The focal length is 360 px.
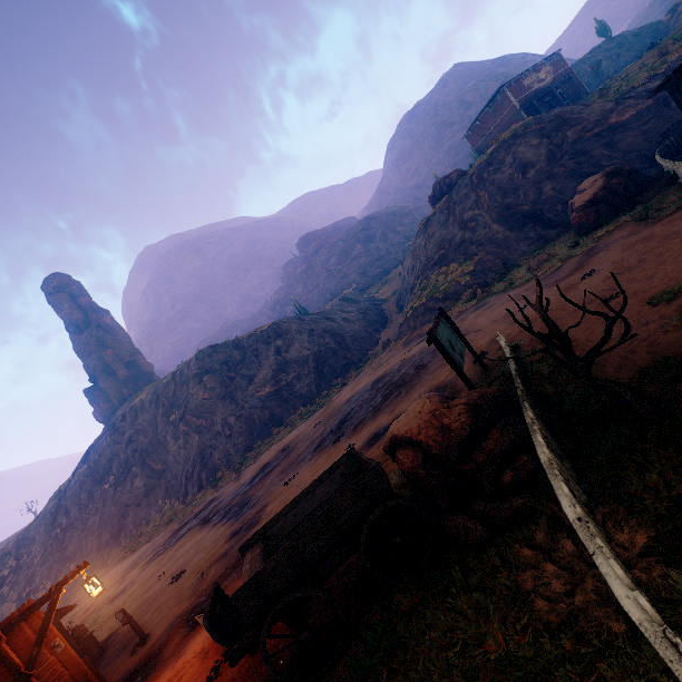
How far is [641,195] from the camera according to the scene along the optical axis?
1636 centimetres

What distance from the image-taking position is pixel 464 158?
232 feet

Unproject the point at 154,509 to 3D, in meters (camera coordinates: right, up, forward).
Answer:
(-18.66, -16.90, 35.46)

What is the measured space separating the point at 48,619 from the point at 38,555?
155 ft

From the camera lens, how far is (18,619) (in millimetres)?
6396

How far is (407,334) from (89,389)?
2316 inches

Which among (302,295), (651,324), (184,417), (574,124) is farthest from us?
(302,295)

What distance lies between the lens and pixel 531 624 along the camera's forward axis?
3.56 m

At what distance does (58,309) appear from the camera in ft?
203

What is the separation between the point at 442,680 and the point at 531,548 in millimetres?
1692

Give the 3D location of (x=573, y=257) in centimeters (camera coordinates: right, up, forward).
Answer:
(1013, 360, 1556)

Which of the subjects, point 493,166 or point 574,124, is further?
point 493,166

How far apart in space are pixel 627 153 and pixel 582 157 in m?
2.47

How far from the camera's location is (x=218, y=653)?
6974mm

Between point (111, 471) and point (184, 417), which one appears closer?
point (184, 417)

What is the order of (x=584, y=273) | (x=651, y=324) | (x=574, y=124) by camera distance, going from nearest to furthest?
(x=651, y=324)
(x=584, y=273)
(x=574, y=124)

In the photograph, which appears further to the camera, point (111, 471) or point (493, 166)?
point (111, 471)

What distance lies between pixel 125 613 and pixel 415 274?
31738 millimetres

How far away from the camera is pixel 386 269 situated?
62.5 meters

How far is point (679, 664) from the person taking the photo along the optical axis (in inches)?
77.4

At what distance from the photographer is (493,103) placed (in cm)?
4168

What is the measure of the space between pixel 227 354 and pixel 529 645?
41.7 metres

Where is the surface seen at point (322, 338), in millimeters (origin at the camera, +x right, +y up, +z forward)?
(-1992, 257, 38334)
